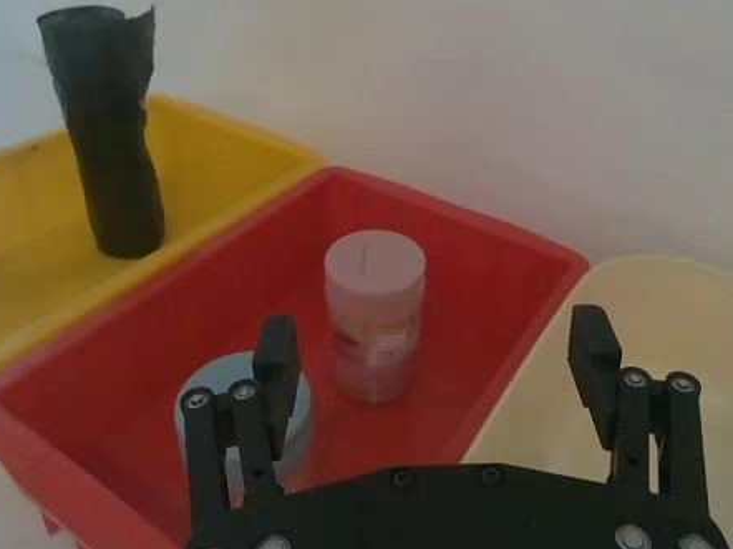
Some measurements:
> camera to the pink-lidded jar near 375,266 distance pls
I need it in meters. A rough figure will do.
about 0.33 m
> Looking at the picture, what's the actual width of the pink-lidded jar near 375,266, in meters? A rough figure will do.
about 0.05 m
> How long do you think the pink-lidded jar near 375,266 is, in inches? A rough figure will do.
about 4 in
